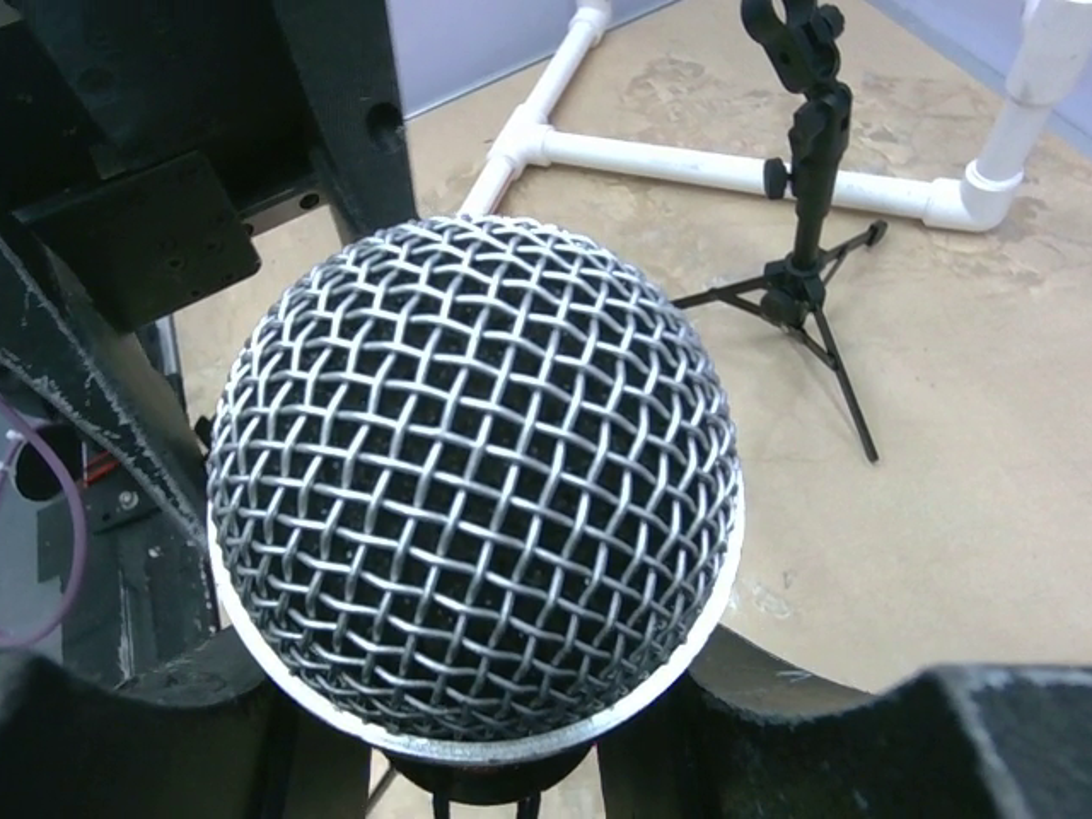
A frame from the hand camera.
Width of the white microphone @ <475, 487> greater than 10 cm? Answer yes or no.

no

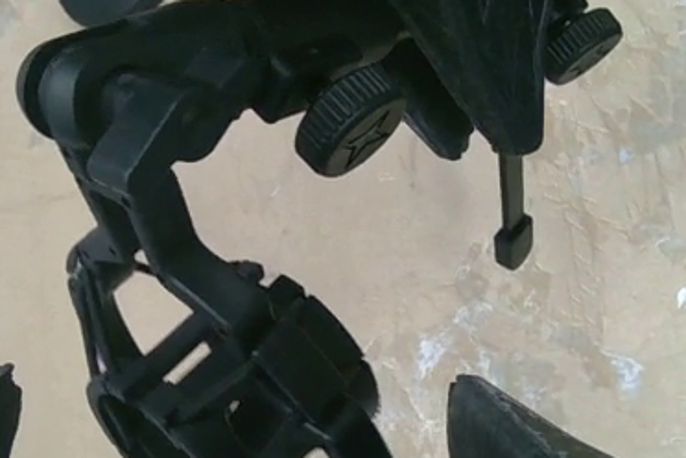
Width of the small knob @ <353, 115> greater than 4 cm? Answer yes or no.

no

